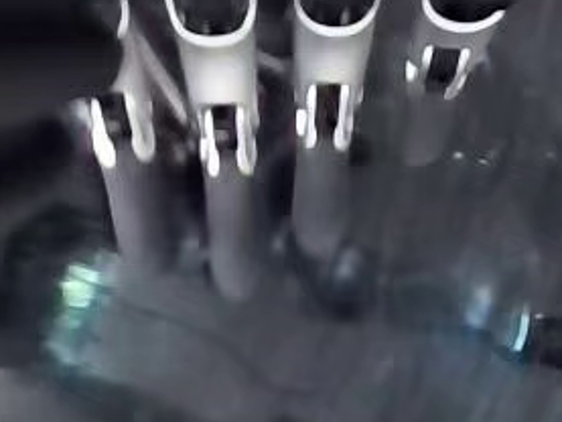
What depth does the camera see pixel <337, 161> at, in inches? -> 6.0 inches.
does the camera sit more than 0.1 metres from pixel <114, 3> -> No.
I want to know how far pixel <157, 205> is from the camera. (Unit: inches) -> 6.4 inches.
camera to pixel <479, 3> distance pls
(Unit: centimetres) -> 11.4 centimetres.
